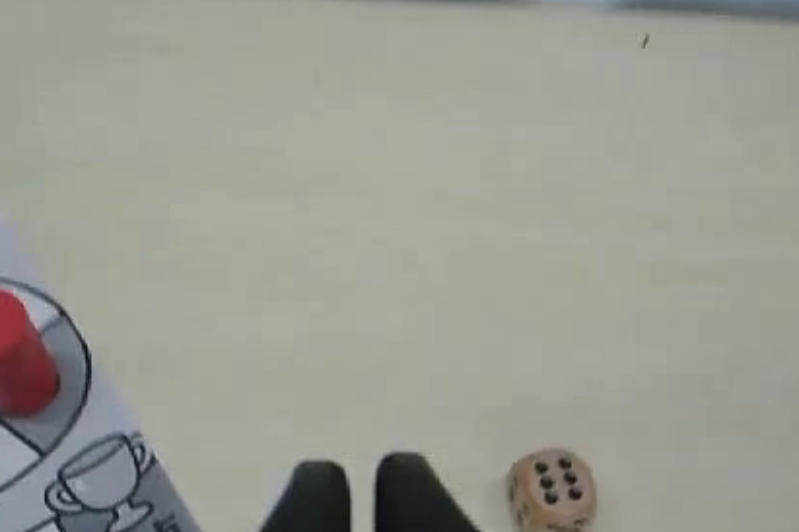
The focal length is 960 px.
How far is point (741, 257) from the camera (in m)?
0.472
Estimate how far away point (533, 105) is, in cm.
51.5
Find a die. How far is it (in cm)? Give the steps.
Pixel: (551, 488)
Edges: (512, 504), (593, 484)
Span in the image = sqrt((593 - 512)^2 + (504 - 484)^2) = 83 px
Physical span: about 3.4 cm
Depth = focal length * physical span / span in the image = 960 * 3.4 / 83 = 39.3 cm
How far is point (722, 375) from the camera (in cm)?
44.3
